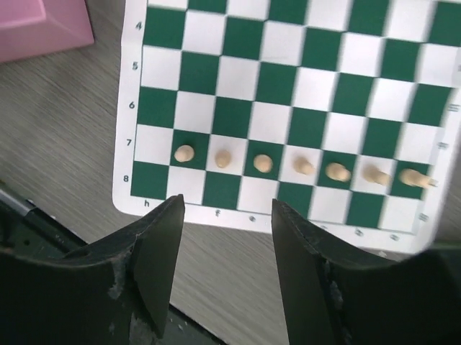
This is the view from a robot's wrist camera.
Left of the end effector or right of it, where's the pink box seen at <36, 26>?
Left.
Whether the board seen at <346, 83> is to the gripper's right.
Yes.
Along the approach direction, how far must the gripper still advance to reach the pink box seen at <36, 26> (m)? No need to be exact.
About 0.13 metres.
How much reach is still needed along the approach axis to get level with the board seen at <346, 83> (m)? No need to be exact.
About 0.15 metres.
